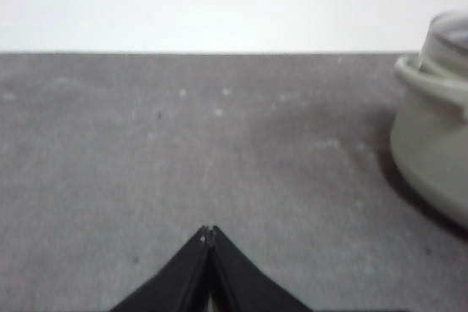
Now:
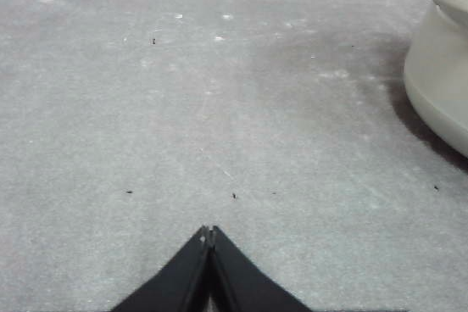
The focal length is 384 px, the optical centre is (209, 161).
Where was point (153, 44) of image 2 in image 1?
[159, 118]
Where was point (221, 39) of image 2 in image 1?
[221, 112]
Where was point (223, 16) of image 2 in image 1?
[223, 92]
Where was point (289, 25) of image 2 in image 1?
[284, 99]
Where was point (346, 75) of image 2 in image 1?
[338, 144]
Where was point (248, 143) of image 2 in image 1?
[248, 210]
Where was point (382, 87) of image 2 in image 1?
[372, 155]
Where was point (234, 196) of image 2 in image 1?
hidden
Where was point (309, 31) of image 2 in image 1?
[302, 104]
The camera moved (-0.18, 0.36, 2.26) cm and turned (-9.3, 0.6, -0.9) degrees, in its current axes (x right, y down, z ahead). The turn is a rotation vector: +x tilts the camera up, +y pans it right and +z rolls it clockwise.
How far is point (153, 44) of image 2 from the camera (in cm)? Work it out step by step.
Same point in image 1: (159, 118)
Lens distortion: small
Corrected for the turn = (159, 118) rotated by (9.3, -0.6, 0.9) degrees = (154, 52)
Parallax in y = 52 - 44 = 8 px, too small to triangulate
Depth ~ 44.2 cm
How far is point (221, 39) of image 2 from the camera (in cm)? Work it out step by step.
Same point in image 1: (221, 112)
Lens distortion: small
Corrected for the turn = (221, 112) rotated by (9.3, -0.6, 0.9) degrees = (219, 47)
Parallax in y = 47 - 39 = 8 px, too small to triangulate
Depth ~ 45.9 cm
